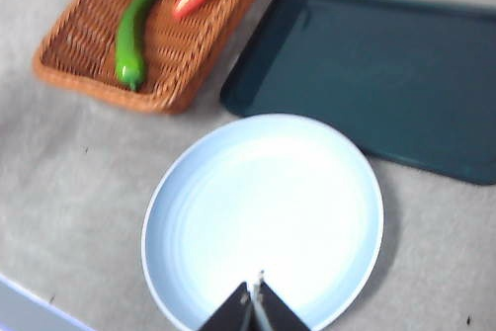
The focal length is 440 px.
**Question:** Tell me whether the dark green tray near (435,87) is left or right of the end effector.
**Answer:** Right.

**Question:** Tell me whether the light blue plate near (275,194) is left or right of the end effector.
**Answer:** Right.

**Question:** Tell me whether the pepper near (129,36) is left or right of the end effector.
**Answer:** Left.

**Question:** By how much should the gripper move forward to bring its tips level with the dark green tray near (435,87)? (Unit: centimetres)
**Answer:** 28.1 cm.

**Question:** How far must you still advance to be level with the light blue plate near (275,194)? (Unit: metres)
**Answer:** 0.261 m.

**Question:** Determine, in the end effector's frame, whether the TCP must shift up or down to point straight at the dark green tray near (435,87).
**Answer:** Up.

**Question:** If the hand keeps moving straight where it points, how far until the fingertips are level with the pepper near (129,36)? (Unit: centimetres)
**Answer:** 40.5 cm.

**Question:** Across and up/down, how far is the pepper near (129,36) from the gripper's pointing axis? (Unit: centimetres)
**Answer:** Left by 13.1 cm, up by 7.0 cm.

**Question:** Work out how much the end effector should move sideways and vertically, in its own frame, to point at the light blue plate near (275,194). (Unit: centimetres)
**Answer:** Right by 1.9 cm, down by 5.8 cm.

